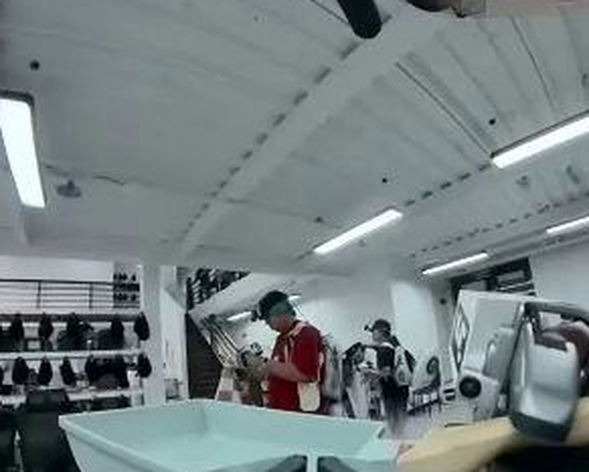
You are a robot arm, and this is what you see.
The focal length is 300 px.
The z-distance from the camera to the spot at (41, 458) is 1.423 m.
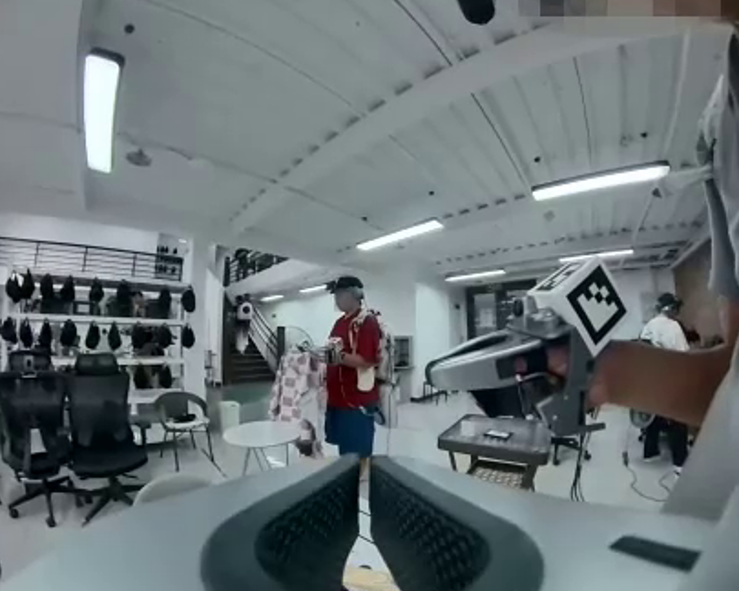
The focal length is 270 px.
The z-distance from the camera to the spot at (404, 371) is 4.887 m.
